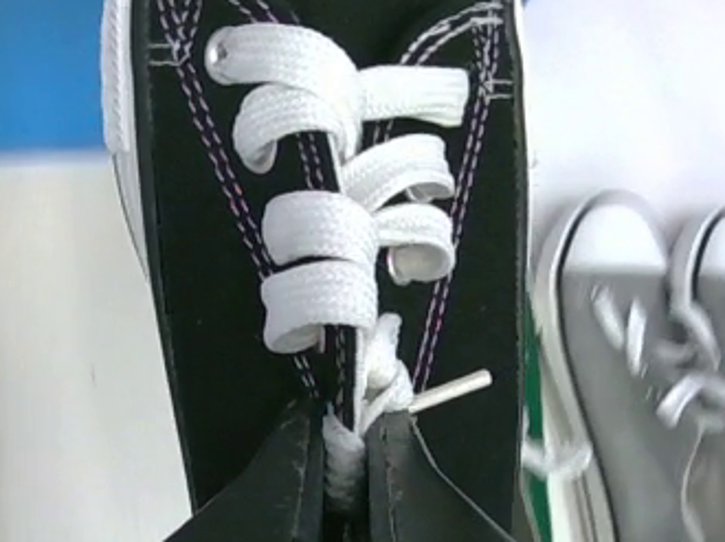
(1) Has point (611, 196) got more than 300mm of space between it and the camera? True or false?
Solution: True.
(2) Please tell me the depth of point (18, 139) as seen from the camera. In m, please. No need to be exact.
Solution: 0.46
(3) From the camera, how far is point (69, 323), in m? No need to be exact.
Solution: 0.45
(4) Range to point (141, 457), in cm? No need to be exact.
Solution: 43
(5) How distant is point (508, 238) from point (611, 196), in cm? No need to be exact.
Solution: 40
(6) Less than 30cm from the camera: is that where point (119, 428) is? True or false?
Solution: False.
